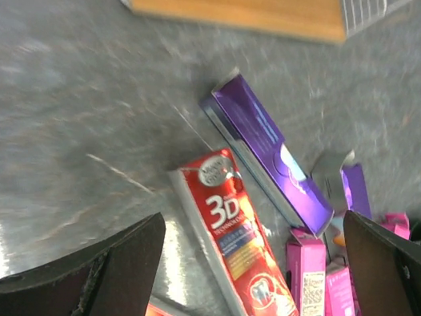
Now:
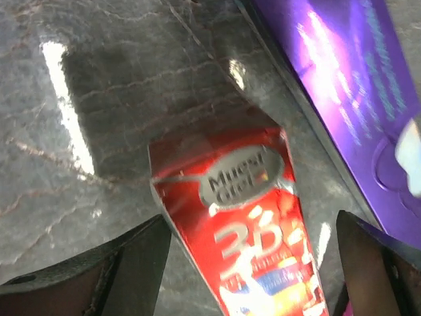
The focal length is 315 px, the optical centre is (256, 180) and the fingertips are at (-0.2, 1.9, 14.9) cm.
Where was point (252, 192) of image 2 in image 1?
[221, 178]
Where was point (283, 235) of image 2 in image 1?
[239, 205]
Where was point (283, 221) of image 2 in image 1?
[238, 196]
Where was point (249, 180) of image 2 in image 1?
[219, 172]
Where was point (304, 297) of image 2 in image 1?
[260, 250]
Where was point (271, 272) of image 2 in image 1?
[237, 228]
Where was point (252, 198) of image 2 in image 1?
[221, 181]
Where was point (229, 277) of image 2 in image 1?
[216, 229]
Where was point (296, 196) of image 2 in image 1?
[242, 181]
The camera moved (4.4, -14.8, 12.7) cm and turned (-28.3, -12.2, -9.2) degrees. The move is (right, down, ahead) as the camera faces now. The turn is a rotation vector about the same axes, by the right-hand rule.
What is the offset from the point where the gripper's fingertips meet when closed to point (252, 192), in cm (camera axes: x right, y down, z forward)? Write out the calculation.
Same point in image 1: (221, 178)
Lens distortion: small
Corrected for the turn = (221, 178) rotated by (28.3, 12.2, 9.2) degrees = (304, 7)
Disparity in y = 7 - 192 = -185 px
Pixels from centre = 7 - 180 = -173 px
Depth = (focal length * move down - pixels from centre * move ahead) / disparity = (315 * (-14.8) - (-173) * 12.7) / (-185) = (-4662 - (-2197.1)) / (-185) = -2464.9 / (-185) = 13.3 cm
Right of the camera = (x - centre x) * depth / focal length = (252 - 256) * 13.3 / 315 = -0.2 cm
Down from the camera = (y - centre y) * depth / focal length = (192 - 180) * 13.3 / 315 = 0.5 cm
Offset = (right, down, depth) - fingertips = (-0.2, 0.5, 13.3) - (-0.2, 1.9, 14.9) = (0.0, -1.4, -1.6) cm
Between the fingers? no
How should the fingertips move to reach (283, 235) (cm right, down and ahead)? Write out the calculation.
Same point in image 1: (239, 205)
Lens distortion: small
Corrected for the turn = (239, 205) rotated by (28.3, 12.2, 9.2) degrees = (319, 43)
Disparity in y = 43 - 235 = -192 px
Pixels from centre = 43 - 180 = -137 px
Depth = (focal length * move down - pixels from centre * move ahead) / disparity = (315 * (-14.8) - (-137) * 12.7) / (-192) = (-4662 - (-1739.9)) / (-192) = -2922.1 / (-192) = 15.2 cm
Right of the camera = (x - centre x) * depth / focal length = (283 - 256) * 15.2 / 315 = 1.3 cm
Down from the camera = (y - centre y) * depth / focal length = (235 - 180) * 15.2 / 315 = 2.7 cm
Offset = (right, down, depth) - fingertips = (1.3, 2.7, 15.2) - (-0.2, 1.9, 14.9) = (1.5, 0.8, 0.3) cm
Between the fingers? yes
